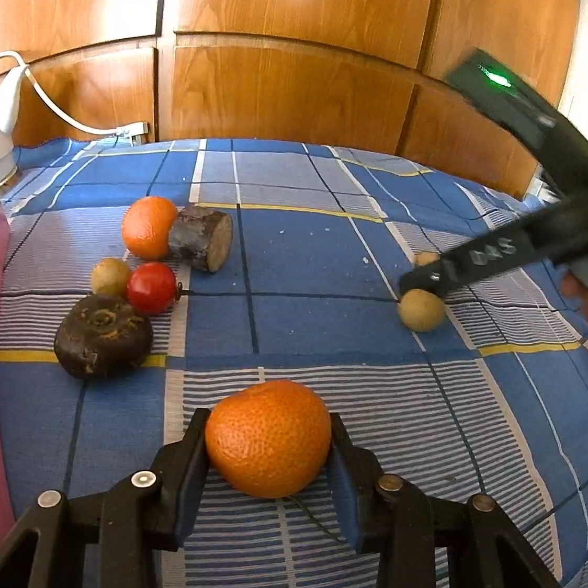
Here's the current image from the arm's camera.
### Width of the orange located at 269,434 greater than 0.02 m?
yes

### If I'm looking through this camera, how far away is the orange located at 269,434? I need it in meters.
~0.088 m

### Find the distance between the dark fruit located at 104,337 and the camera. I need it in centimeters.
~11.3 cm

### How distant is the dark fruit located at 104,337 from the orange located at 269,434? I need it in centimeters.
~7.3 cm

